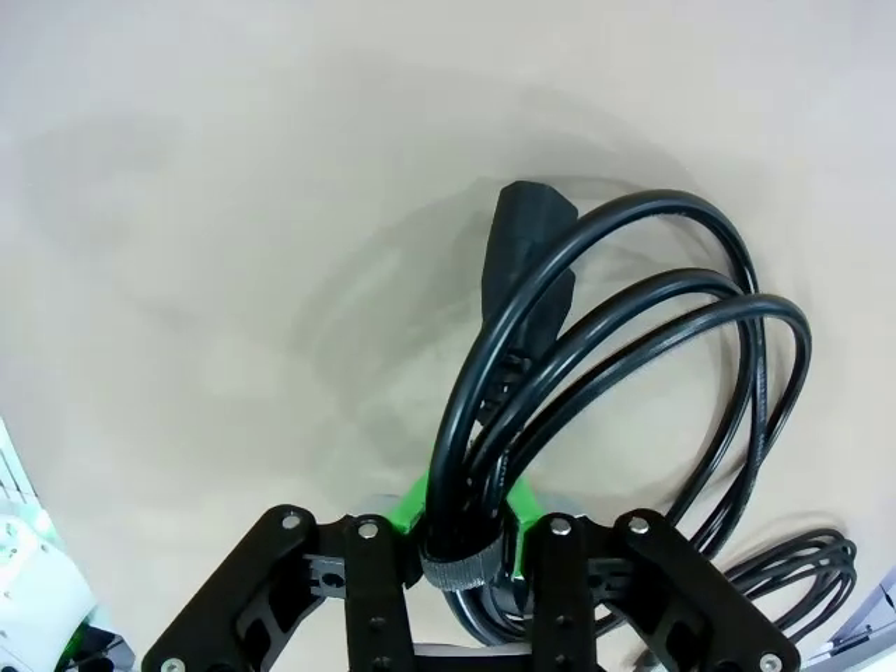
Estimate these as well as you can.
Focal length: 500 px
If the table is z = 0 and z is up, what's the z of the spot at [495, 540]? 5.1cm.
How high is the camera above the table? 13.9cm.
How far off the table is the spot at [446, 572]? 5.7cm.
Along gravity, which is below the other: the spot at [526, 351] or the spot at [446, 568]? The spot at [526, 351].
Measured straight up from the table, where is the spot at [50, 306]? 0.0cm.
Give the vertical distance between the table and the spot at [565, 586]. 8.1cm.
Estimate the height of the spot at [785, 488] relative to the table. 0.0cm.
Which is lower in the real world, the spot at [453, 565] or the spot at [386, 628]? The spot at [453, 565].
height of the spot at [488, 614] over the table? 5.5cm.
